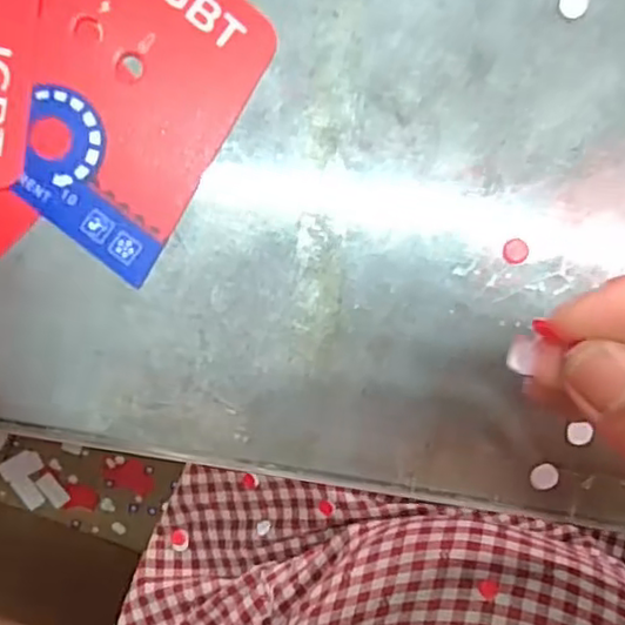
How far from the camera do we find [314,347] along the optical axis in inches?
9.25

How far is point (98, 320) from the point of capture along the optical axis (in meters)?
0.239

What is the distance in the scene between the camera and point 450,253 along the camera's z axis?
0.763 ft

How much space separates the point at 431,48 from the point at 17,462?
93.8cm

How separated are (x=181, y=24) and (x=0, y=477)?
36.18 inches

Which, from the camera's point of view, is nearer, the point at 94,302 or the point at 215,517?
the point at 94,302

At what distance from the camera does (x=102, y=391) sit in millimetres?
239

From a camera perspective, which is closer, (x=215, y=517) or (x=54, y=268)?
(x=54, y=268)

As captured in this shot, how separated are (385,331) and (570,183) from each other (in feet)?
0.243

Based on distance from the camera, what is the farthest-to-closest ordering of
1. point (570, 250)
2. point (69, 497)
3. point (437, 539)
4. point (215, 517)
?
1. point (69, 497)
2. point (215, 517)
3. point (437, 539)
4. point (570, 250)

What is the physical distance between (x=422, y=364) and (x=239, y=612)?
0.183 meters

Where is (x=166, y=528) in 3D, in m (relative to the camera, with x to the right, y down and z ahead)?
(-0.077, 0.115, 0.391)

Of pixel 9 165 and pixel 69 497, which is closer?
pixel 9 165

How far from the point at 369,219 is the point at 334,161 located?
0.020 m

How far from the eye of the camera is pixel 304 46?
237mm

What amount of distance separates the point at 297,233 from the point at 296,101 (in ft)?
0.127

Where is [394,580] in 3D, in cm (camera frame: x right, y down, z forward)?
(3.4, 11.3, 29.7)

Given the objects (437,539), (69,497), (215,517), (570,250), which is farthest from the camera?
(69,497)

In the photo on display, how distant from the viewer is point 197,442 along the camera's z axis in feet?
0.777

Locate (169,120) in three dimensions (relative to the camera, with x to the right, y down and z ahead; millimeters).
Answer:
(-41, -56, 238)

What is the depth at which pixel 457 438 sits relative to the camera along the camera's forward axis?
232 mm

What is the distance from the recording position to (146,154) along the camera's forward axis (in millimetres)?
239

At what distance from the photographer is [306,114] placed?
0.237 m
